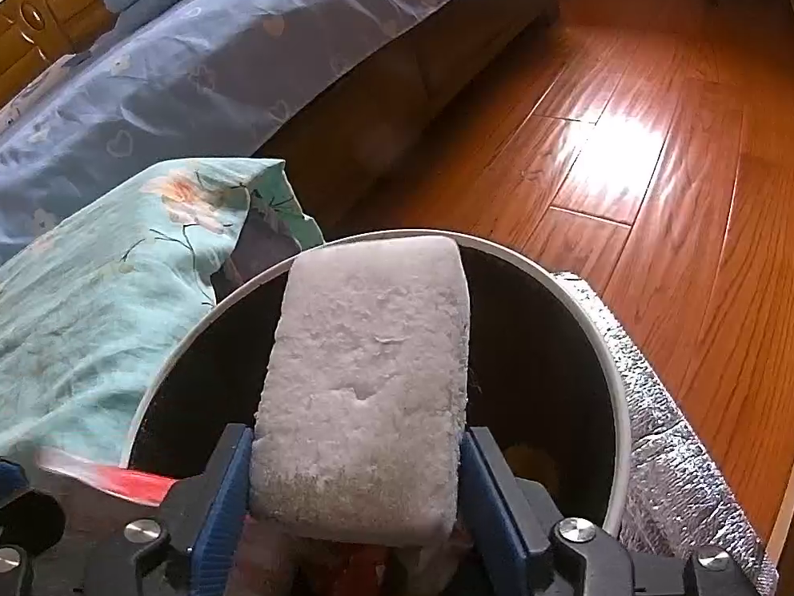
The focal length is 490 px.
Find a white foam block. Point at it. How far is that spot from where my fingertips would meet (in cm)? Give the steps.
Where the fingertips would meet: pixel (353, 445), depth ≈ 12.9 cm
White foam block: pixel (360, 418), depth ≈ 10.9 cm
Ahead = object depth − fingertip depth = 10.9 − 12.9 = -2.0 cm
Right of the fingertips ≈ 0.1 cm
Down from the fingertips ≈ -1.2 cm
Total distance = √(ahead² + right² + down²) = √((-2.0)² + 0.1² + (-1.2)²) = 2.3 cm
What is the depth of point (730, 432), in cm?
47.4
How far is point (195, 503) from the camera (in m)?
0.09
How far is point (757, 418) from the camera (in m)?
0.46
